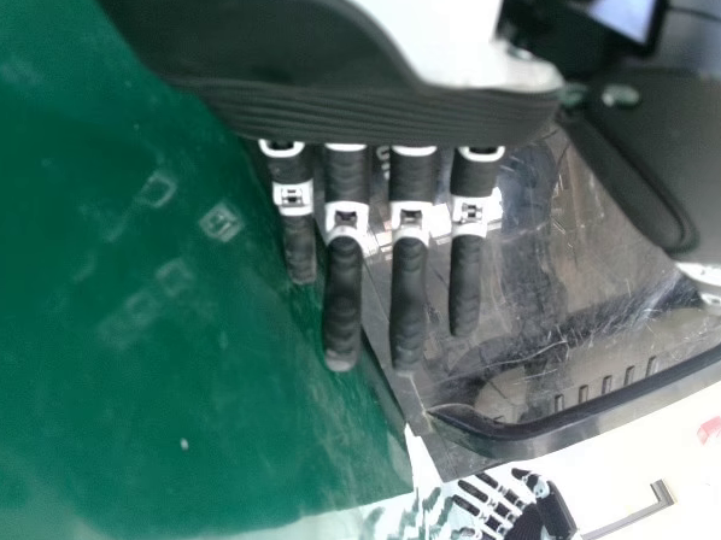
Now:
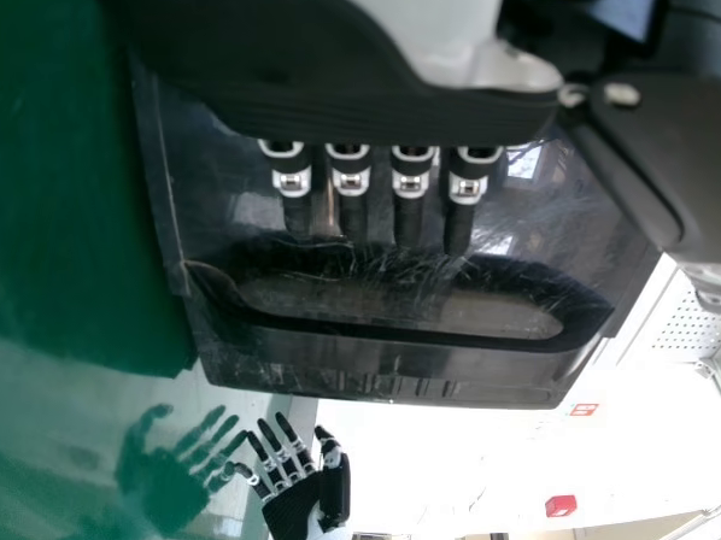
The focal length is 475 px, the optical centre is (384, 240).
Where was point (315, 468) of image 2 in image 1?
[525, 501]
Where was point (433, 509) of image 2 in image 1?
[598, 482]
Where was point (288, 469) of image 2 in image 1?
[502, 512]
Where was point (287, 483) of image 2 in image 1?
[507, 525]
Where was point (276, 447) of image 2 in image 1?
[484, 499]
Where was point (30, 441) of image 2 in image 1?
out of view
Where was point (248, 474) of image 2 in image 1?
[472, 533]
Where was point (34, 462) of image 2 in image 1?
out of view
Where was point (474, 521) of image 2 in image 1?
[639, 477]
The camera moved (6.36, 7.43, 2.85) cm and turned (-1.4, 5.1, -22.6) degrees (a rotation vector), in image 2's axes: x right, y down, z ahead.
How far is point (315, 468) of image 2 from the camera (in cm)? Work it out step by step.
Same point in image 1: (525, 501)
Lens distortion: too large to triangulate
Estimated depth ≈ 43.8 cm
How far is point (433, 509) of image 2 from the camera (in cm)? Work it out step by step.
Same point in image 1: (598, 482)
Lens distortion: too large to triangulate
Estimated depth ≈ 120.6 cm
